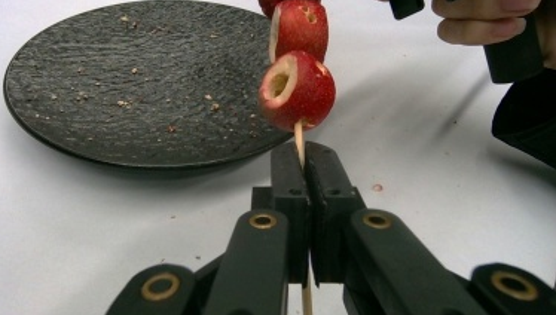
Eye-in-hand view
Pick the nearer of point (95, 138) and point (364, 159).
point (95, 138)

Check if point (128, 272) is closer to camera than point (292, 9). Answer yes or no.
no

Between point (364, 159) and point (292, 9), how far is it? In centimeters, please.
12.4

